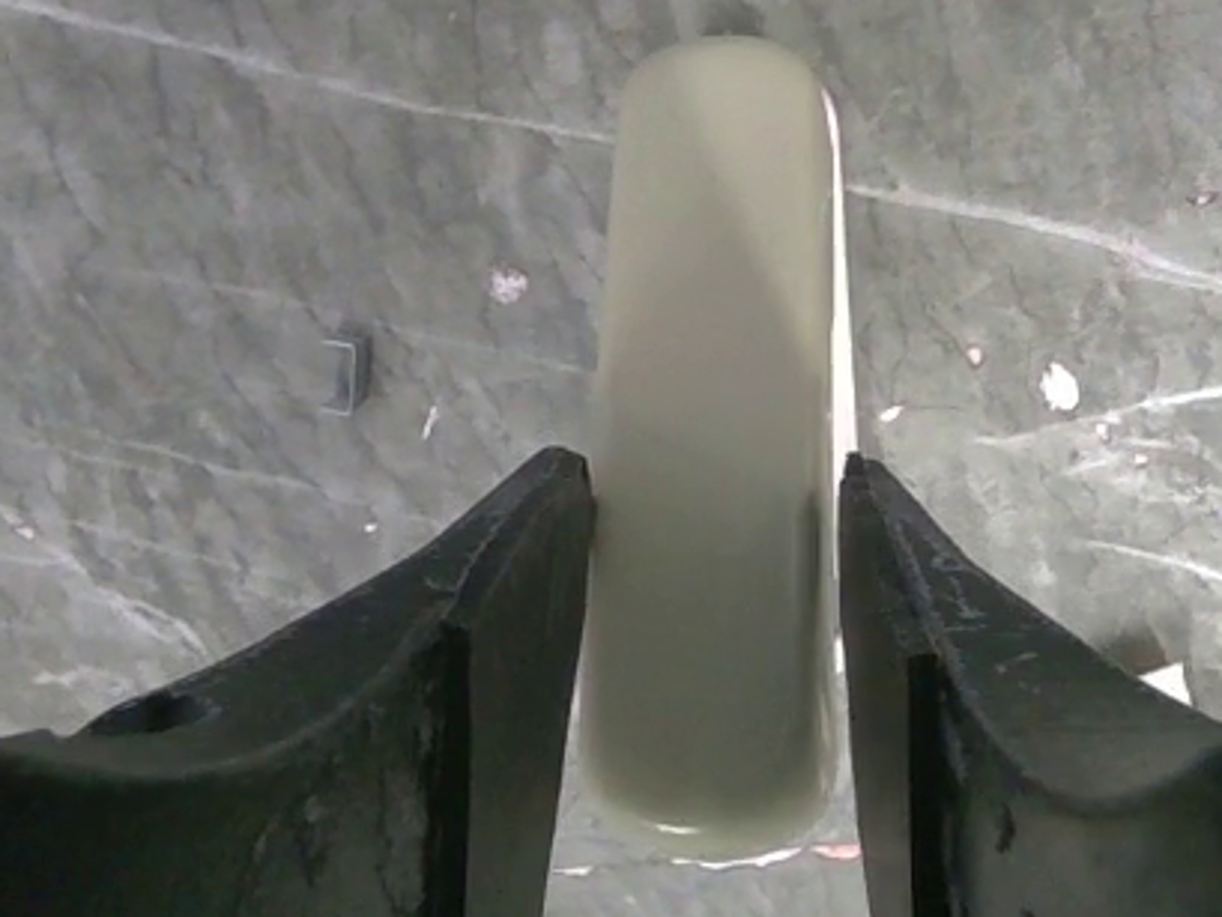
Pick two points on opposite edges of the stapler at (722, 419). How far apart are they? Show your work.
Actual span ≈ 10.4 cm
Endpoints: (705, 853), (738, 35)
Apparent span = √((738 - 705)² + (853 - 35)²) = 819 px
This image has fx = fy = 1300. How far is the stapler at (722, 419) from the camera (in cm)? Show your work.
Distance from the camera = focal length · actual span / apparent span = 1300 · 10.4 / 819 = 16.5 cm
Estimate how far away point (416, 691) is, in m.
0.082
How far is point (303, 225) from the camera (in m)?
0.223
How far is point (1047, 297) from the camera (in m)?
0.212
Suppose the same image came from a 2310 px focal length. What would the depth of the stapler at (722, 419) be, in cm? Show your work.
Distance from the camera = focal length · actual span / apparent span = 2310 · 10.4 / 819 = 29.3 cm
